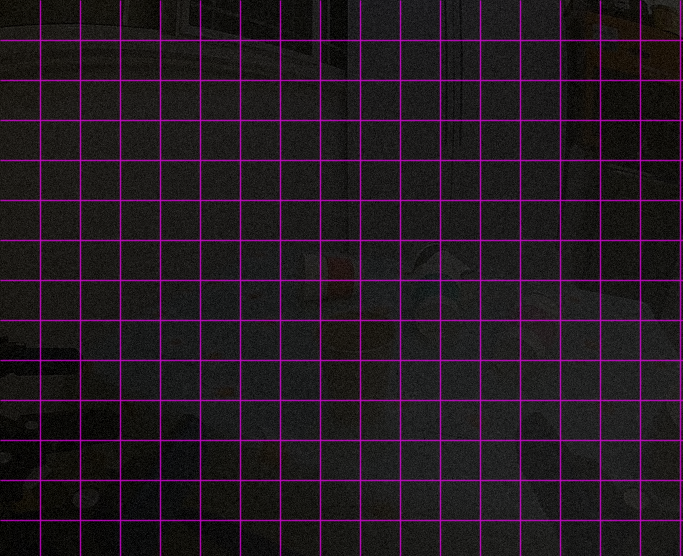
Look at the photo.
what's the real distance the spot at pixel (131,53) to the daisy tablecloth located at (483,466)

99.2cm

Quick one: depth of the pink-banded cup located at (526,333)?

36.3cm

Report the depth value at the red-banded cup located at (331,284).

55.1cm

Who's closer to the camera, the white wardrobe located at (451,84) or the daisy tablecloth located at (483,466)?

the daisy tablecloth

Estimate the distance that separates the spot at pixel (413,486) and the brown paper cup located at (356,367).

10.3cm

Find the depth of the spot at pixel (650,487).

20.6cm

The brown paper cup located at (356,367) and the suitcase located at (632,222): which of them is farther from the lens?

the suitcase

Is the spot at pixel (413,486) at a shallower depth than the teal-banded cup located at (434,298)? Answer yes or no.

yes

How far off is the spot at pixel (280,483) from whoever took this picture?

29.4cm

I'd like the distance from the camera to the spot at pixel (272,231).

138.9cm

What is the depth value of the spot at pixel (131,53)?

67.9cm

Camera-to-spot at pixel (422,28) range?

142.8cm

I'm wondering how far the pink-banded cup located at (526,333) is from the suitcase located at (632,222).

93.8cm

